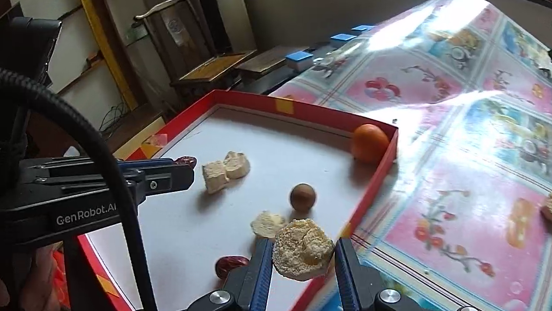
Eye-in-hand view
Which is further into the scene, the pale crumbly chunk or the orange?
=> the orange
How wide does the hand have to open to take the orange?
=> about 3.4 centimeters
